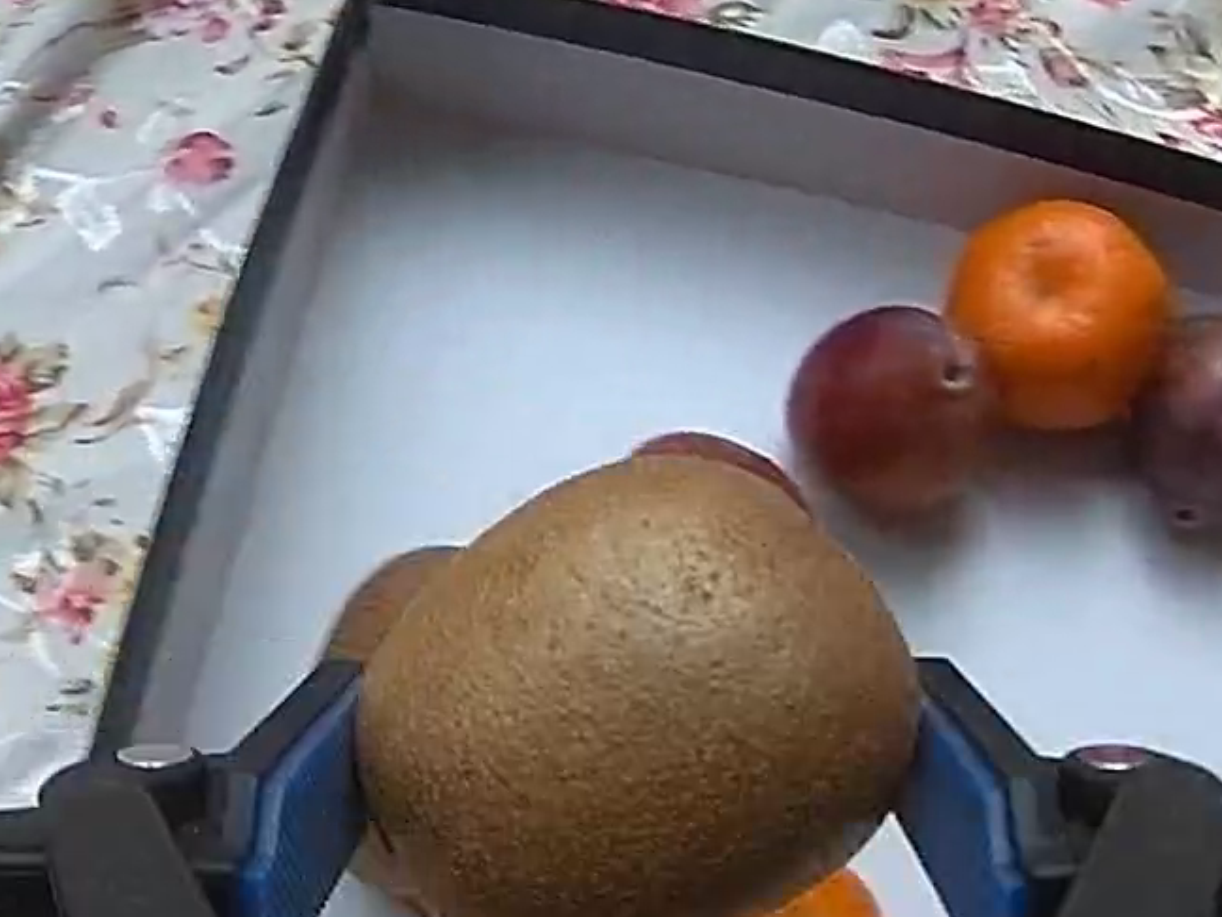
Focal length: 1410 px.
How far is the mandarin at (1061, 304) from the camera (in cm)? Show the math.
Actual span ≈ 4.3 cm
Edge pixels: (1011, 208), (1121, 417)
Apparent span = √((1121 − 1011)² + (417 − 208)²) = 236 px
Depth = focal length × actual span ÷ apparent span = 1410 × 4.3 ÷ 236 = 25.7 cm
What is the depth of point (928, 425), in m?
0.23
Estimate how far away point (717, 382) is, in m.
0.26
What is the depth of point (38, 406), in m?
0.24
